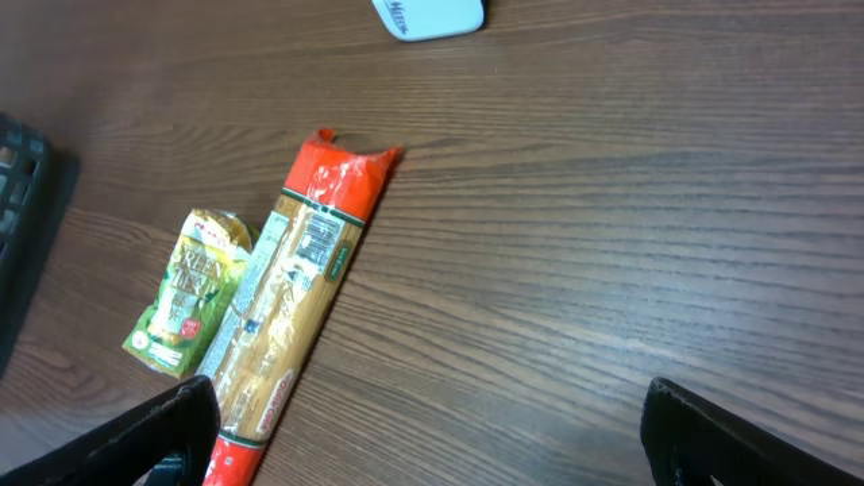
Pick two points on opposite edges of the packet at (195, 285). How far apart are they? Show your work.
Real size ≈ 13.8 cm
Endpoints: (154, 367), (232, 213)
Size in the image = √((232 − 154)² + (367 − 213)²) = 173 px
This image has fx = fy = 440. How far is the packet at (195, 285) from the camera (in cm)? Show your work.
Depth = focal length × real size / size in the image = 440 × 13.8 / 173 = 35.1 cm
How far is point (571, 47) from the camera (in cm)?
32.1
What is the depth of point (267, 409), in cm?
32.2
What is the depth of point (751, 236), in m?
0.241
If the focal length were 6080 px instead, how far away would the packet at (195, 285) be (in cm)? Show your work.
Depth = focal length × real size / size in the image = 6080 × 13.8 / 173 = 485.0 cm
